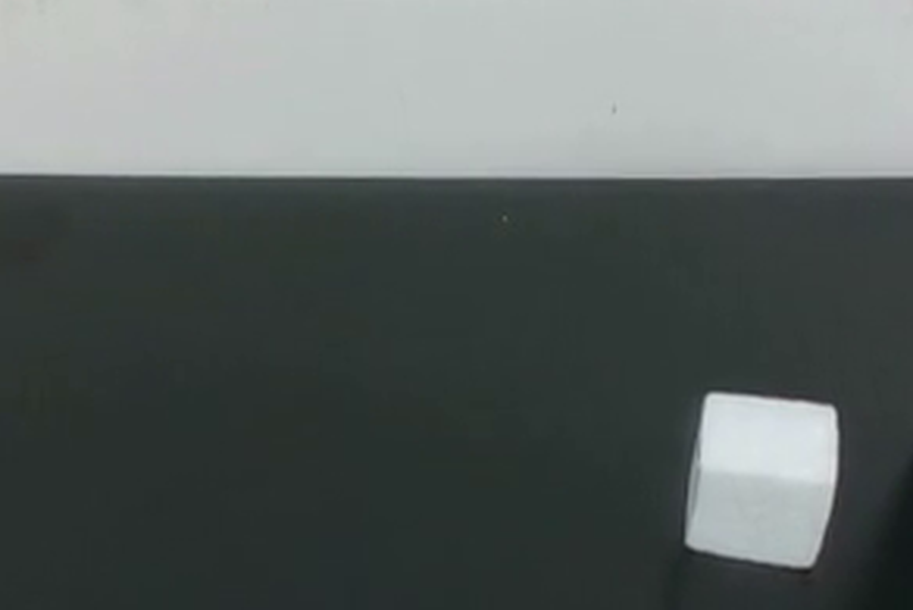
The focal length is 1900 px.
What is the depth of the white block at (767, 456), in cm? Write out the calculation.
True span ≈ 4.3 cm
Edges: (753, 558), (776, 397)
Span in pixels = √((776 - 753)² + (558 - 397)²) = 163 px
Distance = focal length · true span / span in pixels = 1900 · 4.3 / 163 = 50.1 cm
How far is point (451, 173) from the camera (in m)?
0.66
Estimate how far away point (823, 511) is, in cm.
48.3
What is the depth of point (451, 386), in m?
0.55
